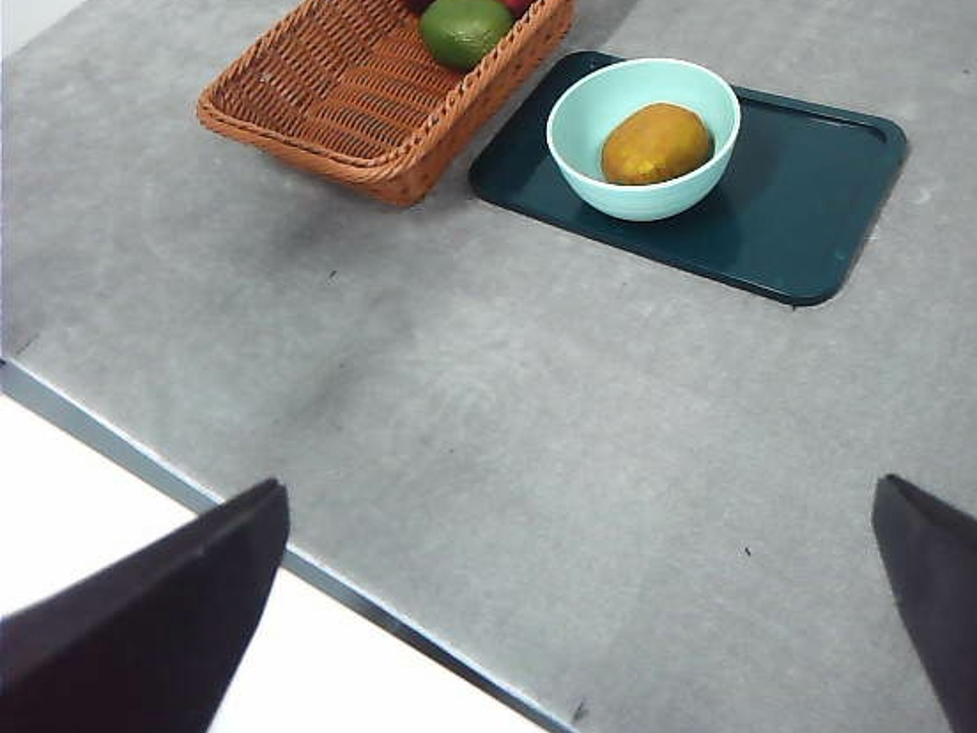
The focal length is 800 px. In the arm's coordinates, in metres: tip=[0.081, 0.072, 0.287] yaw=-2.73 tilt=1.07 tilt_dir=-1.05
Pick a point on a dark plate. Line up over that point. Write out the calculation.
Dark plate: at (800, 208)
Going straight down, the gripper lands: below the image
Error right in the image ~ 0.091 m
Error up in the image ~ 0.317 m
Image right, in the arm's axes = (cos(yaw), sin(yaw)) = (cos(-2.73), sin(-2.73)) = (-0.916, -0.400)
Image up, in the arm's axes = (-sin(yaw), cos(yaw)) = (0.400, -0.916)
Move = error right * image right + error up * image up = 0.091 * (-0.916, -0.400) + 0.317 * (0.400, -0.916) = (0.043, -0.327) m
Target = tip + move = (0.081, 0.072) + (0.043, -0.327) = (0.124, -0.255) m
Length of the move = sqrt(0.043**2 + (-0.327)**2) = 0.330 m
Lined up to begin with (within 0.02 m)? 0.330 >= 0.02, so no
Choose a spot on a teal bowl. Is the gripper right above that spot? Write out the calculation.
Teal bowl: at (638, 202)
Going straight down, the gripper lands: below the image
Error right in the image ~ -0.008 m
Error up in the image ~ 0.300 m
Image right, in the arm's axes = (cos(yaw), sin(yaw)) = (cos(-2.73), sin(-2.73)) = (-0.916, -0.400)
Image up, in the arm's axes = (-sin(yaw), cos(yaw)) = (0.400, -0.916)
Move = error right * image right + error up * image up = -0.008 * (-0.916, -0.400) + 0.300 * (0.400, -0.916) = (0.127, -0.272) m
Target = tip + move = (0.081, 0.072) + (0.127, -0.272) = (0.208, -0.200) m
Length of the move = sqrt(0.127**2 + (-0.272)**2) = 0.300 m
Lined up (within 0.02 m)? 0.300 >= 0.02, so no
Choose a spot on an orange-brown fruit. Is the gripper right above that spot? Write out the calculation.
Orange-brown fruit: at (655, 146)
Going straight down, the gripper lands: below the image
Error right in the image ~ 0.006 m
Error up in the image ~ 0.340 m
Image right, in the arm's axes = (cos(yaw), sin(yaw)) = (cos(-2.73), sin(-2.73)) = (-0.916, -0.400)
Image up, in the arm's axes = (-sin(yaw), cos(yaw)) = (0.400, -0.916)
Move = error right * image right + error up * image up = 0.006 * (-0.916, -0.400) + 0.340 * (0.400, -0.916) = (0.131, -0.314) m
Target = tip + move = (0.081, 0.072) + (0.131, -0.314) = (0.212, -0.242) m
Length of the move = sqrt(0.131**2 + (-0.314)**2) = 0.340 m
Lined up (within 0.02 m)? 0.340 >= 0.02, so no
